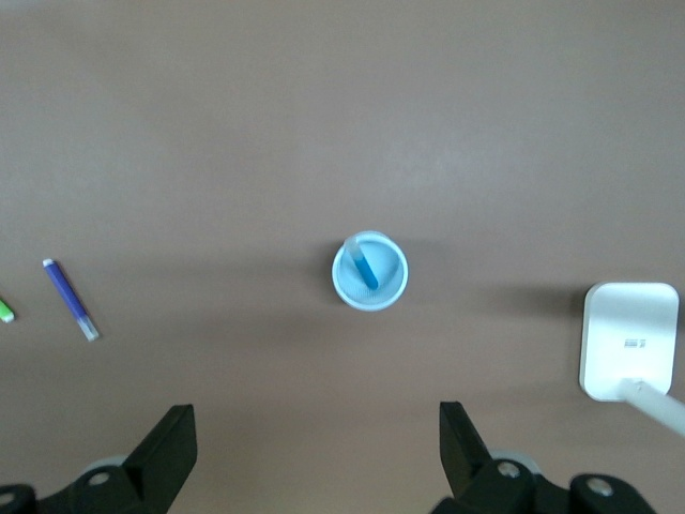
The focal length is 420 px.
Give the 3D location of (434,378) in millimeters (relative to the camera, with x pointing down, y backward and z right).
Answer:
(175, -603, 130)

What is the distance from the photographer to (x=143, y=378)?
24.59 inches

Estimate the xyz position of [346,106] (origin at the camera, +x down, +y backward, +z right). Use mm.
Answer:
(-206, -559, 2)

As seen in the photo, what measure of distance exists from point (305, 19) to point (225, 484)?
0.690 m

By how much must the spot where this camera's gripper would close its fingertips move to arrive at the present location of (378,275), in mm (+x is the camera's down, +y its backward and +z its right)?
(-36, -412, 57)

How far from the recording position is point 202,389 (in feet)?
2.041

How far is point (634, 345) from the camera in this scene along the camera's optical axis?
22.25 inches

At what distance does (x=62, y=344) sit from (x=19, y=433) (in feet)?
0.551

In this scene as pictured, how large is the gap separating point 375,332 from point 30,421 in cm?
55.8

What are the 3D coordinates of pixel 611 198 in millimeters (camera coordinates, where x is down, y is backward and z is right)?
(-82, -557, 362)

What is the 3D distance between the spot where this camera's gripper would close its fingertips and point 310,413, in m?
0.488

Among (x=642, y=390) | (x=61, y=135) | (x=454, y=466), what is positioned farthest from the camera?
(x=61, y=135)

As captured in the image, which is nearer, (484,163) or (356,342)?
(484,163)

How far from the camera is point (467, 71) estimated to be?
545mm

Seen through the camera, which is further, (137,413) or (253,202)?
(137,413)

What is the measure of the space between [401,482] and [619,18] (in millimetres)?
708

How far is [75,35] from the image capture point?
564 millimetres

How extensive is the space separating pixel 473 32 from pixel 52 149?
604mm

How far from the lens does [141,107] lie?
57.2 centimetres

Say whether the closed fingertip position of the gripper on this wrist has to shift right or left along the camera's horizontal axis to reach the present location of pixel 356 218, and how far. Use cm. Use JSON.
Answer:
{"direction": "right", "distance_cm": 2.7}

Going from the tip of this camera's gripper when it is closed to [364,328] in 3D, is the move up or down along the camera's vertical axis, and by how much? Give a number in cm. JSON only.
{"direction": "down", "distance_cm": 4.0}

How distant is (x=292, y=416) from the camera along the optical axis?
621 mm

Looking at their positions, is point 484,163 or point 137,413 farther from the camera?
point 137,413

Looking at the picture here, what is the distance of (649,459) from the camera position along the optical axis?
602 mm

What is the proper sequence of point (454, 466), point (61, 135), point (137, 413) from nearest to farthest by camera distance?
point (454, 466), point (61, 135), point (137, 413)

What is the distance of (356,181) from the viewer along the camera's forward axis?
571 mm

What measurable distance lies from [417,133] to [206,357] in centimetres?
44.3
